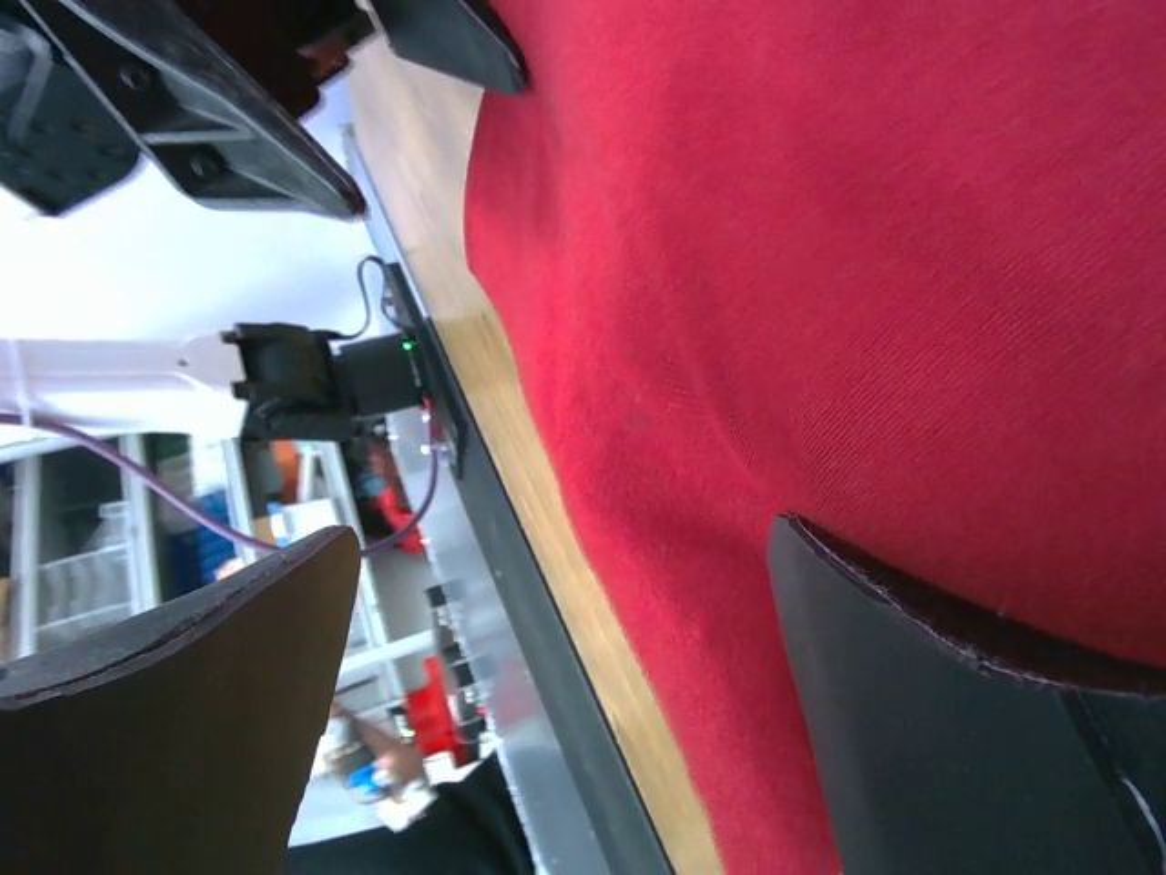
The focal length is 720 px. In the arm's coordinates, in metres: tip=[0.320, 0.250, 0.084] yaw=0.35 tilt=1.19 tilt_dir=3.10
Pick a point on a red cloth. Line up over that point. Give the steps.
Red cloth: pixel (820, 259)
Spot straight below the gripper: (697, 498)
Error right in the picture ≈ 0.017 m
Error up in the picture ≈ 0.056 m
Picture right, in the arm's axes = (cos(yaw), sin(yaw)) = (cos(0.35), sin(0.35)) = (0.939, 0.343)
Picture up, in the arm's axes = (-sin(yaw), cos(yaw)) = (-0.343, 0.939)
Move = error right × picture right + error up × picture up = 0.017 × (0.939, 0.343) + 0.056 × (-0.343, 0.939) = (-0.003, 0.058) m
New position = tip + move = (0.320, 0.250) + (-0.003, 0.058) = (0.317, 0.308) m
Length of the move = √((-0.003)² + 0.058²) = 0.058 m
Lined up before the move (within 0.02 m)? 0.058 ≥ 0.02, so no
